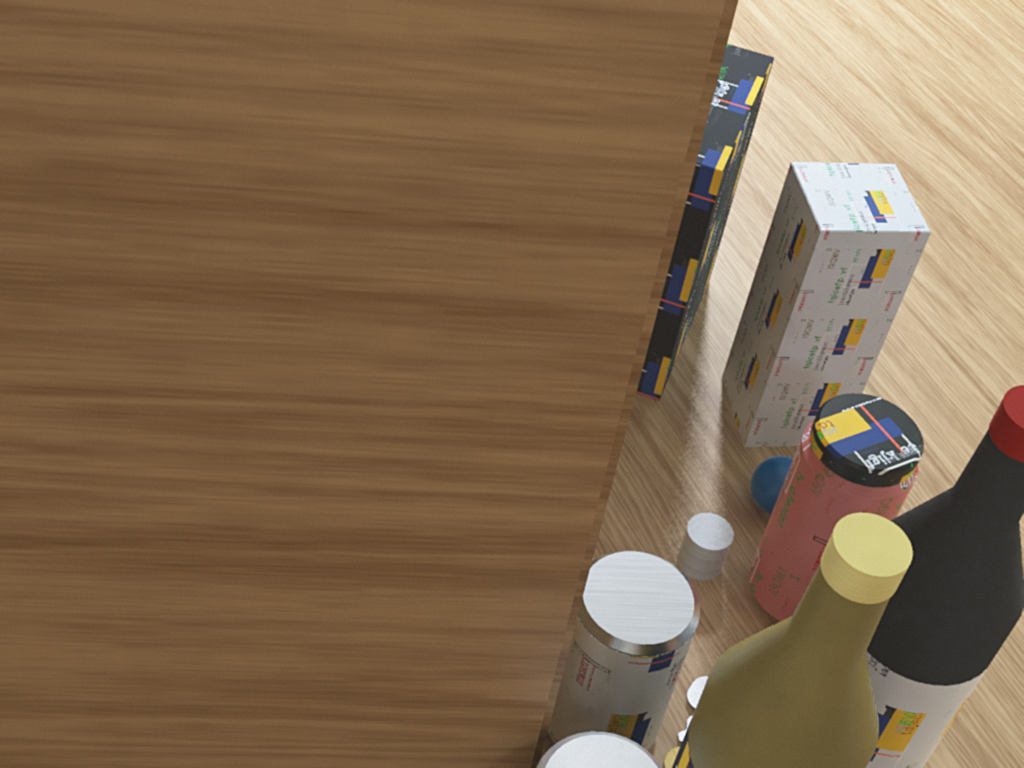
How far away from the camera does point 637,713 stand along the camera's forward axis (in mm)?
728

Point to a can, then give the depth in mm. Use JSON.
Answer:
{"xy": [626, 648], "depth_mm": 687}

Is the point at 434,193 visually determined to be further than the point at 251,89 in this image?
Yes

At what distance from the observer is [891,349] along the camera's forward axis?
1052mm

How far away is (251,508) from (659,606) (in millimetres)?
259

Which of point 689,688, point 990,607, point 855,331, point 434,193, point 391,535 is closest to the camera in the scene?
point 434,193

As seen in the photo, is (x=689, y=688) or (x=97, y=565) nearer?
(x=97, y=565)

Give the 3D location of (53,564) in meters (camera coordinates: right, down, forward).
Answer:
(-0.181, 0.071, 0.545)

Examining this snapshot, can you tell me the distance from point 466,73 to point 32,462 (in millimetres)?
227

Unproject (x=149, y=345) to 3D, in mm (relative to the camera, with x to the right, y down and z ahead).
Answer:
(-122, -13, 463)

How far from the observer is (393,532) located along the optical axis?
0.540 meters

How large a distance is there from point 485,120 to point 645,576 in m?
0.368

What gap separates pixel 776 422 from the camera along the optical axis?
0.945m

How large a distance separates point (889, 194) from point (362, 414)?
0.484 m

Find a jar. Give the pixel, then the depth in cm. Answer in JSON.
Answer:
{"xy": [831, 485], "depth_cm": 76.5}

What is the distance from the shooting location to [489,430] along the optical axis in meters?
0.500

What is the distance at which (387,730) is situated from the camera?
64.5cm

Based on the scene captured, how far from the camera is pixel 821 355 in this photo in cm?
90.2

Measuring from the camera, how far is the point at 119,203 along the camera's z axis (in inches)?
16.53
